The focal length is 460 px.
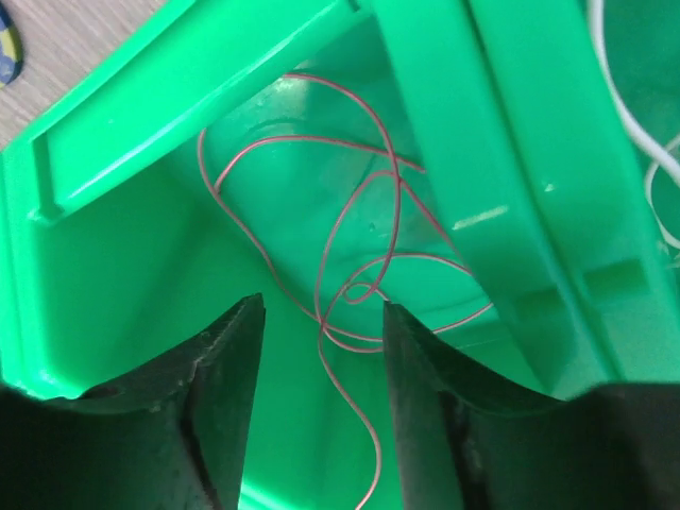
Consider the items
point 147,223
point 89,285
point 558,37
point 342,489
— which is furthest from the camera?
point 342,489

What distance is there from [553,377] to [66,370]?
0.109m

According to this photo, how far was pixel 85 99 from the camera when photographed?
10.6 centimetres

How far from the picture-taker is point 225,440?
9.7cm

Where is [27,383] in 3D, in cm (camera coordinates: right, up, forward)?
(-7.7, -3.2, 11.1)

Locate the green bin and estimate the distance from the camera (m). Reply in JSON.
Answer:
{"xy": [89, 181], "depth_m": 0.109}

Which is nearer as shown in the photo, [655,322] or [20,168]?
[655,322]

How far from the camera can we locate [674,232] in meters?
0.149

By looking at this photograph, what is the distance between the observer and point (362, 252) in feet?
0.573

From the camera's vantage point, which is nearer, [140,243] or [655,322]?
[655,322]

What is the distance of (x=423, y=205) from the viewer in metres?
0.154

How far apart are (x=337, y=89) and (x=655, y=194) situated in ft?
0.330

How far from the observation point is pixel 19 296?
114 mm

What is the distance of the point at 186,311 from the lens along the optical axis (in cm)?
14.6

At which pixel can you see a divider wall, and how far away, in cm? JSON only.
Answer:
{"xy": [514, 159], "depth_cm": 5.7}

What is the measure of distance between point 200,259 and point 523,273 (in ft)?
0.395

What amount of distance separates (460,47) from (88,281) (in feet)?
0.361

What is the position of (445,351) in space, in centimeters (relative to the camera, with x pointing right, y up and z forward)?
(2.3, -2.1, 10.0)

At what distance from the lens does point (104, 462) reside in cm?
5.1
